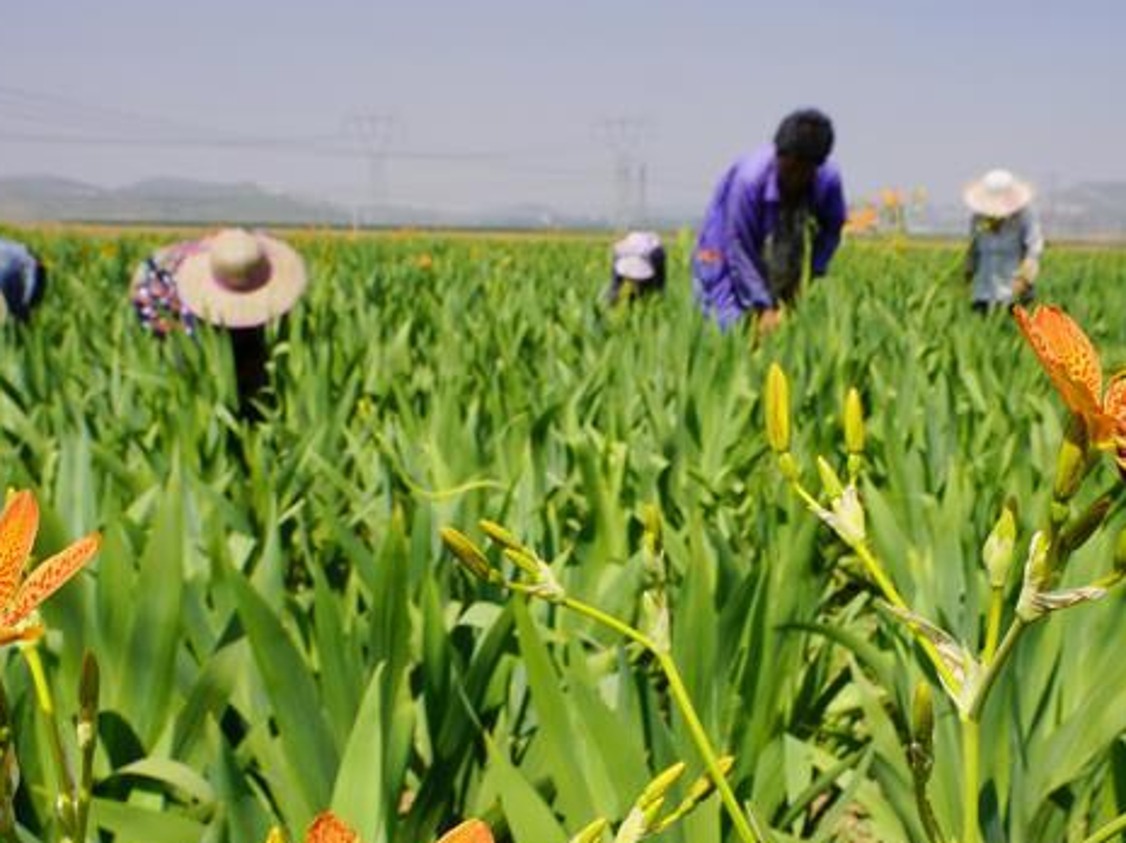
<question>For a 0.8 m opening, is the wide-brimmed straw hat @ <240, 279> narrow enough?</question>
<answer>yes</answer>
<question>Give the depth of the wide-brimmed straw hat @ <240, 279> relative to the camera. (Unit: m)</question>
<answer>4.28 m</answer>
